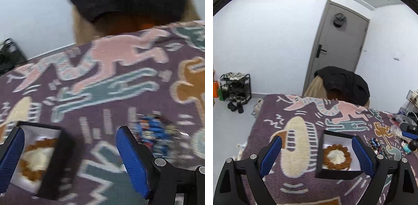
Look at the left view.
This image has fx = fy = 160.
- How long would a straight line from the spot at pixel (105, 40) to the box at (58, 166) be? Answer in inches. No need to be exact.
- 13 in
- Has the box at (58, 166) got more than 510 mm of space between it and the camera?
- no
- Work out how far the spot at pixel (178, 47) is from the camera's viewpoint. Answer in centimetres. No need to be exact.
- 36 cm
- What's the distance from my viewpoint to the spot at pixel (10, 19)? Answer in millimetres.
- 1420 mm
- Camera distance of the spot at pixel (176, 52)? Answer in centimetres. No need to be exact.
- 35 cm
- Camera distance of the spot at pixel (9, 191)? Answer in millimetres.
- 249 mm
